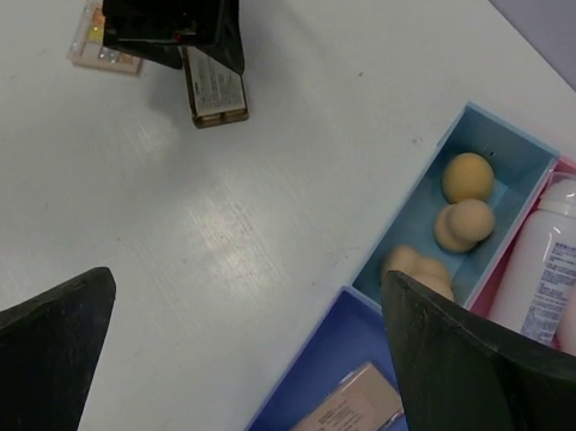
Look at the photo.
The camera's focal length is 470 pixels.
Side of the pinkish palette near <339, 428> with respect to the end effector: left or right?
Right.
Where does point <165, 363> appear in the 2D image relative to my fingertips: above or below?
Below.
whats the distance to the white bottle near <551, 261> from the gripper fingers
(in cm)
26.0 cm.
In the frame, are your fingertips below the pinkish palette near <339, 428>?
No.
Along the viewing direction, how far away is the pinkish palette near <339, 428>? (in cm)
35.6 cm.
